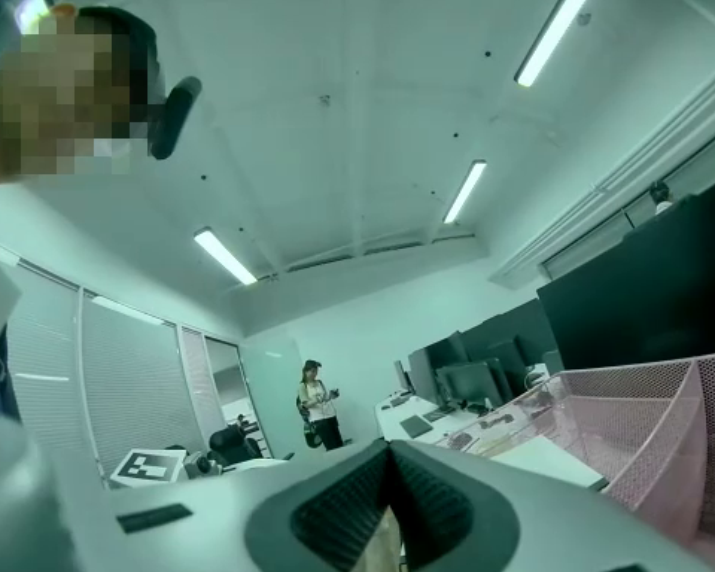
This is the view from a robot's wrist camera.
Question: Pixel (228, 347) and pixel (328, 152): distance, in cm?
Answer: Approximately 294 centimeters.

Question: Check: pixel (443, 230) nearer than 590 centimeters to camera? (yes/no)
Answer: Yes

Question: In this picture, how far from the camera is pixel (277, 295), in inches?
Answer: Looks like 149 inches.

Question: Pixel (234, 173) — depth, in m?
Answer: 2.26 meters or so.

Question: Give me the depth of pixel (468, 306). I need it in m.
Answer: Its depth is about 3.60 meters.

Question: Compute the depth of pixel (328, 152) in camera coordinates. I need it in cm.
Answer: 239 centimeters from the camera.

